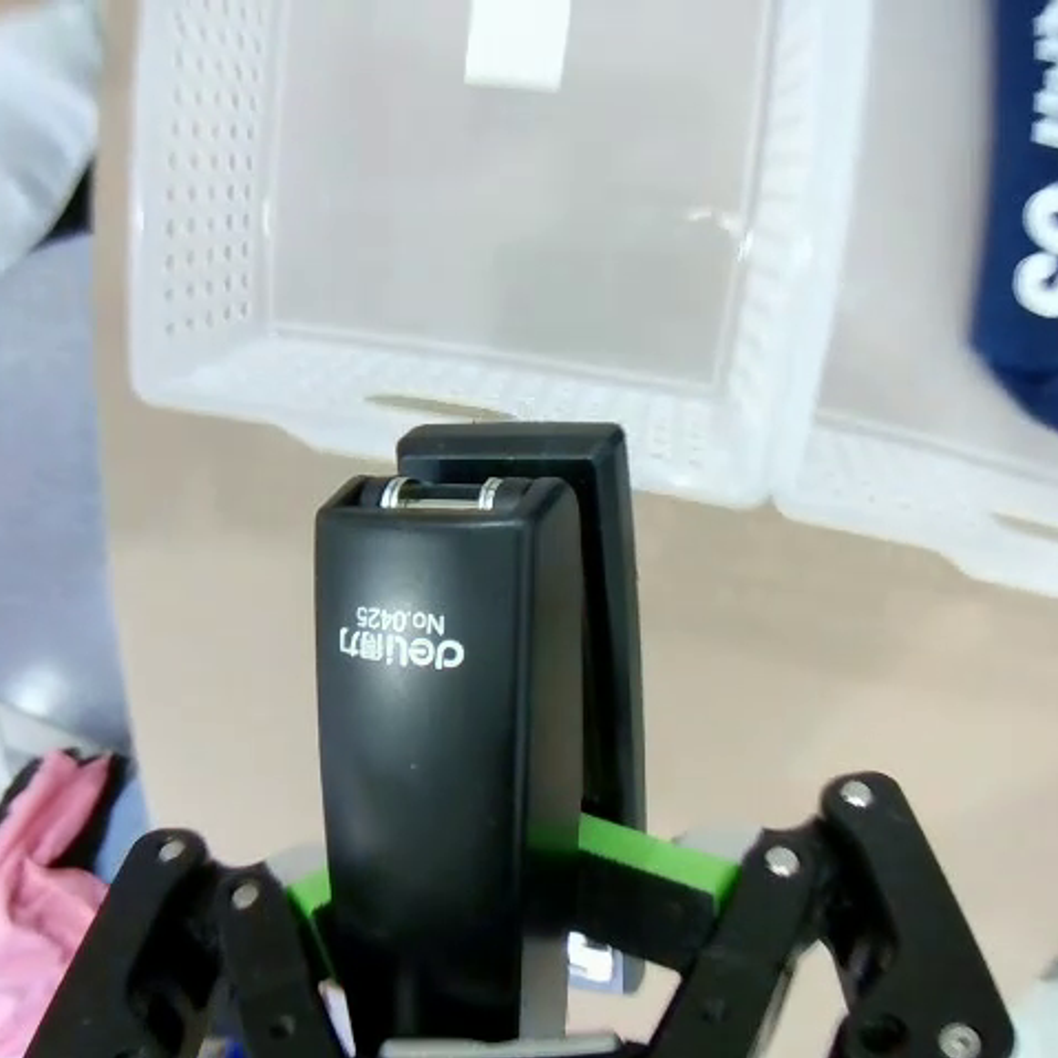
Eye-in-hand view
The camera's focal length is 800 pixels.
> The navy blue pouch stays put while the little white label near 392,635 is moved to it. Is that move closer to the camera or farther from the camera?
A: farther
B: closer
A: farther
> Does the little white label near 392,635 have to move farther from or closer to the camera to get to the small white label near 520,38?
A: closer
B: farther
B: farther
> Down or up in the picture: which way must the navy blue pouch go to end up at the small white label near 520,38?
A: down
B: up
B: up
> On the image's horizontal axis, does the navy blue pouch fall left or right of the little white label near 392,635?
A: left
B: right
B: right
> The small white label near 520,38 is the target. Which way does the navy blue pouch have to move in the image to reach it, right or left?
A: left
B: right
A: left
